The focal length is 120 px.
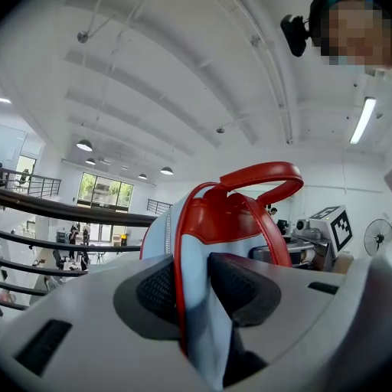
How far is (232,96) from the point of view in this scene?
3.488ft

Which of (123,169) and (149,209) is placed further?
(149,209)

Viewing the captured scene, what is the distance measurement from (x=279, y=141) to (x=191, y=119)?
149.8 centimetres

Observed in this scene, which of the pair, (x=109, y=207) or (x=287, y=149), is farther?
(x=109, y=207)

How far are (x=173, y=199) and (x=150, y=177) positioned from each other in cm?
131.2

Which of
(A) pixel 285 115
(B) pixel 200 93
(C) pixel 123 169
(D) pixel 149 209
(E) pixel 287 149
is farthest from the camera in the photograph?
(D) pixel 149 209

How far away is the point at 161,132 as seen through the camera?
212.9 centimetres

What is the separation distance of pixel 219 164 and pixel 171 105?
144.6cm

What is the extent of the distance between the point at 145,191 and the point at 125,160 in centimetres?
128.2

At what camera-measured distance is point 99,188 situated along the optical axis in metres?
3.150

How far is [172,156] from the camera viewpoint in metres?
3.028

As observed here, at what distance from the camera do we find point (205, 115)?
5.019ft

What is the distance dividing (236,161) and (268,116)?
105.0 cm

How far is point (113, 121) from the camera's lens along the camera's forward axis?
5.693 feet

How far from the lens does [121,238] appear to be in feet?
12.090

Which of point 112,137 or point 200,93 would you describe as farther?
point 112,137

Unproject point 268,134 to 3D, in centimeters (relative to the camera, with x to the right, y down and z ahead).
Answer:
(111.6, -96.3, 148.3)

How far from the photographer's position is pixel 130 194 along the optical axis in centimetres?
389.2

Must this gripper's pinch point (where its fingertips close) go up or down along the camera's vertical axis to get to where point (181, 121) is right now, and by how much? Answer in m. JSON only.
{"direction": "up", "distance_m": 1.245}

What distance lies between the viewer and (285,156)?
1.545 metres

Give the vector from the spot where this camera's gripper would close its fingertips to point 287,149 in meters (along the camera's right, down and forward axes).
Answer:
(1.487, -0.824, 1.406)

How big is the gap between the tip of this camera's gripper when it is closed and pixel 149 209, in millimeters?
4317

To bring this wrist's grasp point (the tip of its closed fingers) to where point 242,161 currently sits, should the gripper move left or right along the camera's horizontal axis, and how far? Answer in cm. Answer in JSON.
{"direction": "right", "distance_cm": 88.2}

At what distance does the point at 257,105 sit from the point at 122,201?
4480mm

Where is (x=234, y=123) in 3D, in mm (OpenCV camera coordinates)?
(524, -1015, 1410)

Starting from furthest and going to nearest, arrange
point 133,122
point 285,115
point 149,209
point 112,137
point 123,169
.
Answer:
point 149,209 → point 123,169 → point 112,137 → point 133,122 → point 285,115

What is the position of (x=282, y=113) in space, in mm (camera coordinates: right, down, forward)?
(939, -912, 923)
